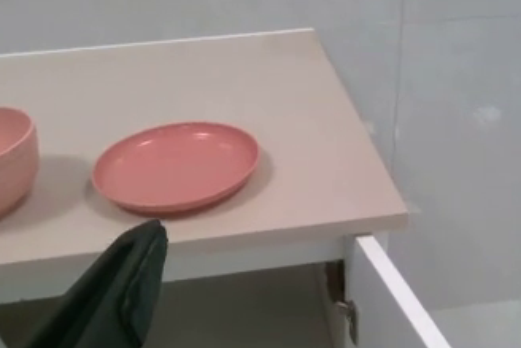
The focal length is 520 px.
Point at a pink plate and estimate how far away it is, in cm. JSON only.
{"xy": [180, 164], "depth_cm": 54.0}
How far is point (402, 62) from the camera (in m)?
0.996
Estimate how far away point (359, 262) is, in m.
0.475
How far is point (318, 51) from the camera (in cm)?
80.7
